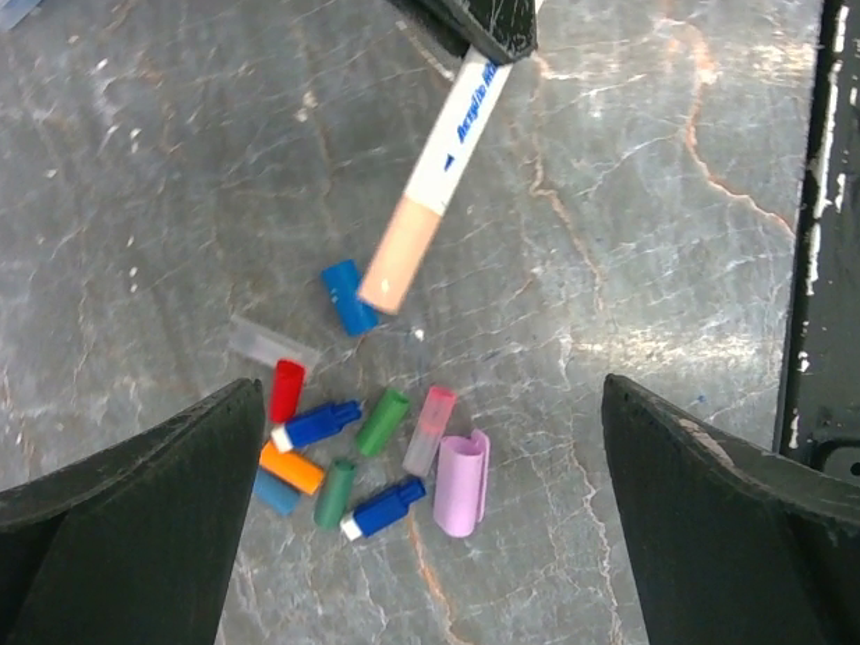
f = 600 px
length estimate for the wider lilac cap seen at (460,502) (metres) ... 0.042
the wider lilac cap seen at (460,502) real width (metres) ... 0.021
